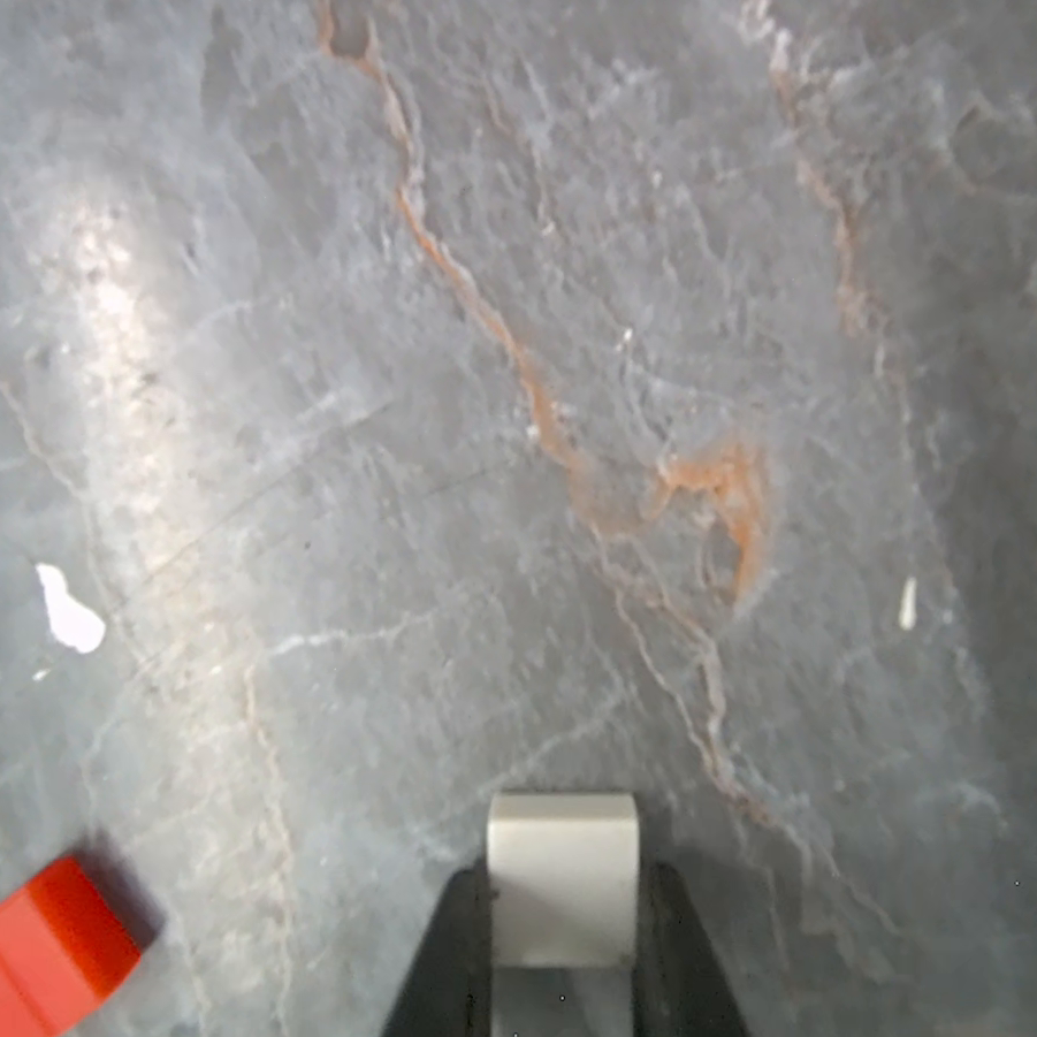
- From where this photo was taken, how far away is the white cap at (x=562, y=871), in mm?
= 91
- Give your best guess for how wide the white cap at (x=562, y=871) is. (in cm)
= 1.8
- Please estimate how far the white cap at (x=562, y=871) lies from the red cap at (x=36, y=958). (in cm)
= 6.3
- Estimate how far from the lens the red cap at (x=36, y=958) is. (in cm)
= 9.1
